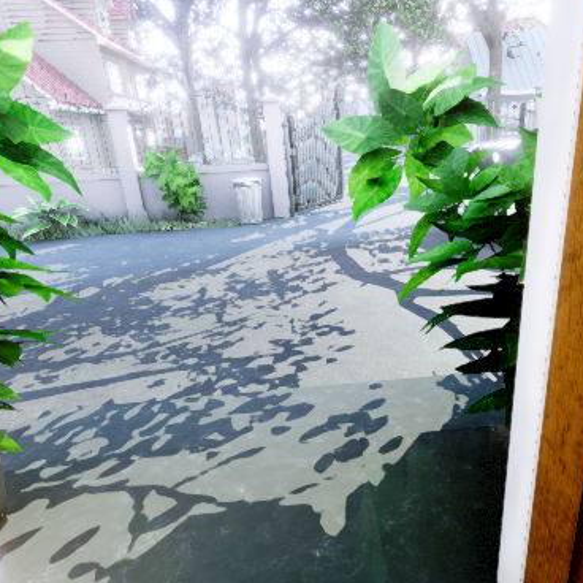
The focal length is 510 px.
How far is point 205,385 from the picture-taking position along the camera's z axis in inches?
156

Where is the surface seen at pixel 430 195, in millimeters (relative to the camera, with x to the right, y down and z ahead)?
(557, -370, 2030)

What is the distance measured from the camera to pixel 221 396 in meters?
3.43

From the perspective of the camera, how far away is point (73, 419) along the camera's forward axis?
10.9 ft

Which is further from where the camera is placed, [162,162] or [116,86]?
[116,86]

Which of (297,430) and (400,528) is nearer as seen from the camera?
(400,528)

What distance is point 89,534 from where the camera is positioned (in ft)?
6.45

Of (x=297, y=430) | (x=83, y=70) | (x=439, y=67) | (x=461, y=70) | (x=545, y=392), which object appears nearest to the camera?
(x=545, y=392)

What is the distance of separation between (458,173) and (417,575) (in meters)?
1.53

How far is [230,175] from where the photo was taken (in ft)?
40.1

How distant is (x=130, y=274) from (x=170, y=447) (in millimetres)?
5355

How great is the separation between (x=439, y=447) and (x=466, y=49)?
34042mm

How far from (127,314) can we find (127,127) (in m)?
7.24

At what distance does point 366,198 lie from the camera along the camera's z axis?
2.53 m

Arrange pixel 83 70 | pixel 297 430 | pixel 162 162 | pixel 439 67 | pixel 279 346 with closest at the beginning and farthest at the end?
pixel 439 67 → pixel 297 430 → pixel 279 346 → pixel 162 162 → pixel 83 70

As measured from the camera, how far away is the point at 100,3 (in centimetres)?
2814

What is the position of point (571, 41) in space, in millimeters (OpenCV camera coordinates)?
(534, -468, 981)

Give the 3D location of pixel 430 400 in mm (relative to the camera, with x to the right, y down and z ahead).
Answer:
(887, 698, 3094)

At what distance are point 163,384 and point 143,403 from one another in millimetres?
611

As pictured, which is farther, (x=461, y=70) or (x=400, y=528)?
(x=461, y=70)

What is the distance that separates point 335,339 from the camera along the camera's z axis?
464 centimetres

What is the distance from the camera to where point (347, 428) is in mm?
2873

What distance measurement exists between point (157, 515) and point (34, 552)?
0.45m
